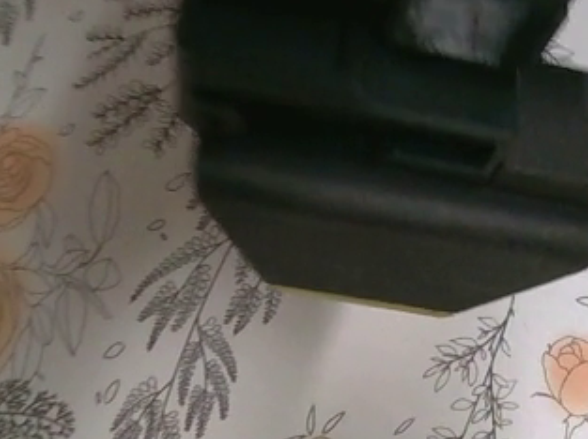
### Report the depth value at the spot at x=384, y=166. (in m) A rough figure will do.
Looks like 0.10 m.

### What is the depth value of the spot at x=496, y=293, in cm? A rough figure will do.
Approximately 12 cm.

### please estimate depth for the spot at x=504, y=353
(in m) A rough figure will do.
The spot at x=504, y=353 sits about 0.18 m away.

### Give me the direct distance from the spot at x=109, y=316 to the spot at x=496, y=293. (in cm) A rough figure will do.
It's about 11 cm.

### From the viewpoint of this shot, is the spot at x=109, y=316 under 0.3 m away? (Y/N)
Y.

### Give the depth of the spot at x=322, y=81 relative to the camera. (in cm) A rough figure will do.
It's 9 cm away.

